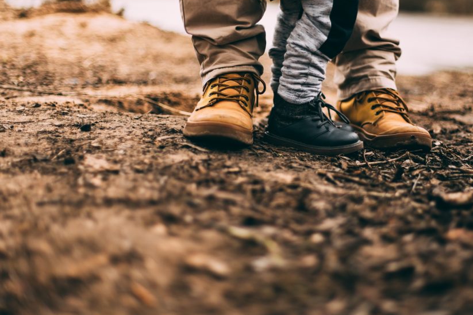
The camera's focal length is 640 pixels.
the black child boot @ (310, 128) measured length ... 15.3 centimetres
the tan work boot @ (383, 120) camera range ... 108.3 centimetres
the tan work boot @ (383, 120) - width ... 10.1 centimetres
the boot sole @ (313, 148) estimated length ... 15.2 centimetres
